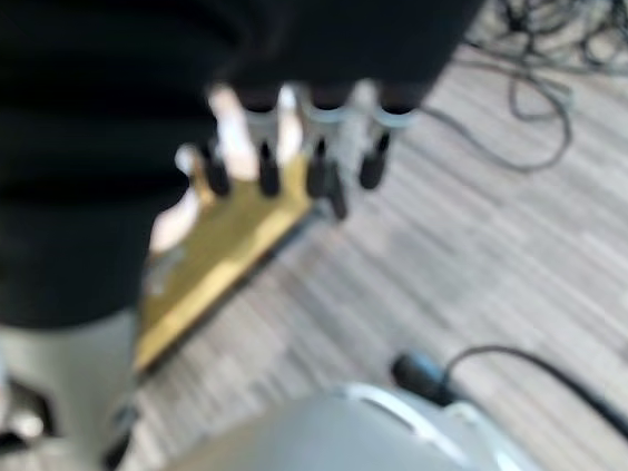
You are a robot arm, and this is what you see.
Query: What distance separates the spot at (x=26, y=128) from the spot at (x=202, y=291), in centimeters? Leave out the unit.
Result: 55.5
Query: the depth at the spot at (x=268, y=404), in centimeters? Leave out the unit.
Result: 59.0
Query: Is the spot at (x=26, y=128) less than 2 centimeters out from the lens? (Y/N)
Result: N
